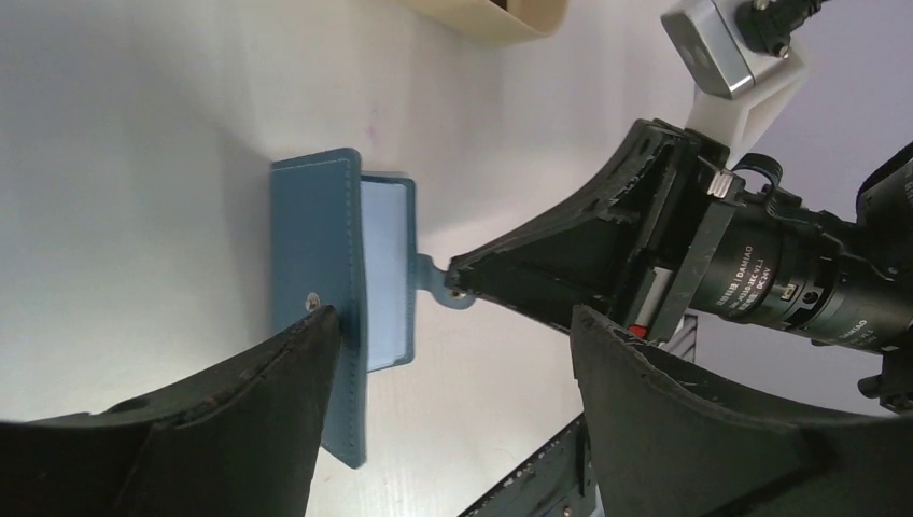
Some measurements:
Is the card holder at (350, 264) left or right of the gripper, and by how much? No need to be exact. Left: 3 centimeters.
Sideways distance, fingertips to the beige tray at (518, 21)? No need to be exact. Right: 3 centimeters.
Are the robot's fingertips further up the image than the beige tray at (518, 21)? No.
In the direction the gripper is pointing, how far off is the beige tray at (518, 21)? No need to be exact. 18 centimeters.
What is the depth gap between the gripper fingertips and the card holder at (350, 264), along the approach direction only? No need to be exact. 1 centimeter.
